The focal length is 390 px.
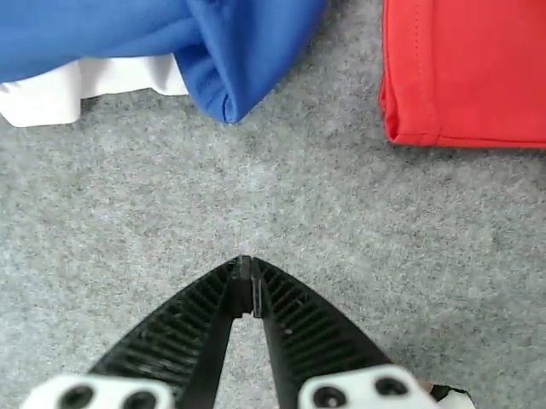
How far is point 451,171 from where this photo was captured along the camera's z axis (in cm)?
17.7

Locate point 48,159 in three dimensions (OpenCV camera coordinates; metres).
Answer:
(-0.105, -0.020, 0.190)

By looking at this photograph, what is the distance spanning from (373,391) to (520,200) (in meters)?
0.15

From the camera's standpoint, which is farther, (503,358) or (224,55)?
(503,358)

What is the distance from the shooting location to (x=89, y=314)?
0.710ft

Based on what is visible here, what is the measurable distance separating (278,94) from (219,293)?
0.320ft

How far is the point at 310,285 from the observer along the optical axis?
0.20 meters

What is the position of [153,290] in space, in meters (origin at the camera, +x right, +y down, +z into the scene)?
(-0.059, 0.048, 0.208)

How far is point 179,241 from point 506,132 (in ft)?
0.50

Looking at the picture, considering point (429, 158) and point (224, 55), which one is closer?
point (224, 55)

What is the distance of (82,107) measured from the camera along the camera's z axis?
0.18 meters

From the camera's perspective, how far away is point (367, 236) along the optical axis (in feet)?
0.62

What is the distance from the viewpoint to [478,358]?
0.669ft

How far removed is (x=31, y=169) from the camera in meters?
0.19

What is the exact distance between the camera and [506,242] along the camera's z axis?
18.5 cm

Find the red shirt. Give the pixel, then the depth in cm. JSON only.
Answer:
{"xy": [469, 69], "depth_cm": 15.0}

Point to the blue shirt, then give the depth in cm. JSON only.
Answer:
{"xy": [171, 35], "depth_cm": 12.1}

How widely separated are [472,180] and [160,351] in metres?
0.15

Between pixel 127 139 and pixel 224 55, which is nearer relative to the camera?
pixel 224 55
